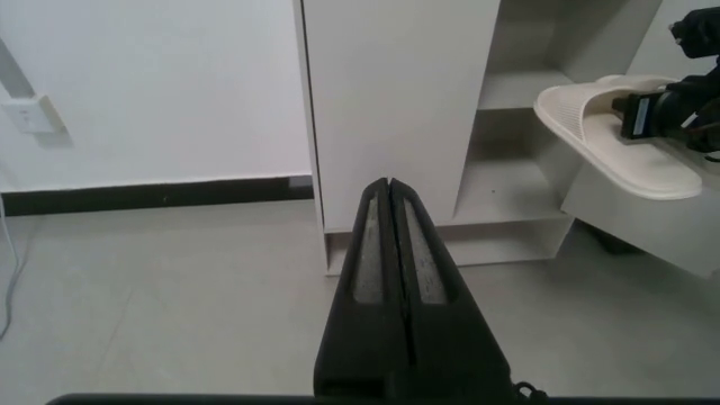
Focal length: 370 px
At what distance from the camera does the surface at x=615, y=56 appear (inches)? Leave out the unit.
21.3
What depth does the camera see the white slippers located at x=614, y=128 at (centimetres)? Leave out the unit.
38.9
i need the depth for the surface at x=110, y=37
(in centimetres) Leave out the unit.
65.5
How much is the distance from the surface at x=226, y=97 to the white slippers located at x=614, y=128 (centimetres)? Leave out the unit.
66.4
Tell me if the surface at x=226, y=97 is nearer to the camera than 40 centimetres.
no
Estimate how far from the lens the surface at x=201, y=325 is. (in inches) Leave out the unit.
26.7
